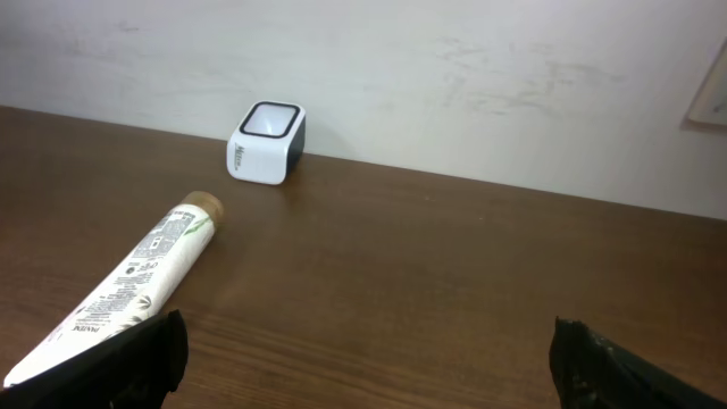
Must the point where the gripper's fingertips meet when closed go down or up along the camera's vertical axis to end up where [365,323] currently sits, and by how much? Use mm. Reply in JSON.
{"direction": "down", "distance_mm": 70}

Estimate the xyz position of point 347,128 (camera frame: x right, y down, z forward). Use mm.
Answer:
(-22, -125, 622)

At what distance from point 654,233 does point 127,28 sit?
880 millimetres

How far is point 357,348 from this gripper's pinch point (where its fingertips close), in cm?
22.0

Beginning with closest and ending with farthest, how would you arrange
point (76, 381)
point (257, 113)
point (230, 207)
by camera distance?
point (76, 381), point (230, 207), point (257, 113)

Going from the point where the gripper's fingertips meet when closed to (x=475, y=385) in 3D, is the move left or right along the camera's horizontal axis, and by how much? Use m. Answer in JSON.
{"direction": "right", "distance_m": 0.088}

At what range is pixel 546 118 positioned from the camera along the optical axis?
0.550m

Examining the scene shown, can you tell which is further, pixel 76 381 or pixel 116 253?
pixel 116 253

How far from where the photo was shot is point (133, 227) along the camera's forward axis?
16.48 inches

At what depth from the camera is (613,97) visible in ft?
1.698

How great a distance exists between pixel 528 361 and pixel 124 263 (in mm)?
357

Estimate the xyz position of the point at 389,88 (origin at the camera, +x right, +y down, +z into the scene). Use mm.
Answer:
(45, -180, 578)

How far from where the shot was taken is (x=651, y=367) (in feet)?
0.219

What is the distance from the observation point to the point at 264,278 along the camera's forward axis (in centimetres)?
36.3

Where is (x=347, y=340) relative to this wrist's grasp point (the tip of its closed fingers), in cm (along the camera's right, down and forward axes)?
(-1.1, 7.9, 21.0)

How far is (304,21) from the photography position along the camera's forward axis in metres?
0.559

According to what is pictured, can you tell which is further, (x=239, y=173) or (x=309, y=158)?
(x=309, y=158)

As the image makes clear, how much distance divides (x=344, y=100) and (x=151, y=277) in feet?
1.318

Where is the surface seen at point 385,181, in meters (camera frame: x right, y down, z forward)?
(0.040, -0.034, 0.582)

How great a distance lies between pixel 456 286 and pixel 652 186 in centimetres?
41.5

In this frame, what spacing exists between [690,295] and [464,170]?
325 millimetres

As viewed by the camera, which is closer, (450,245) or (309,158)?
(450,245)

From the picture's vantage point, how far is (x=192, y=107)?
2.171 ft

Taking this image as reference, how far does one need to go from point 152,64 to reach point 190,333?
0.537 m

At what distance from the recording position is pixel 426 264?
40.5 cm

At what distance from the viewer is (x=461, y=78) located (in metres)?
0.550

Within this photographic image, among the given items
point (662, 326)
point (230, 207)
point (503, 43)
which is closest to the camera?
point (662, 326)
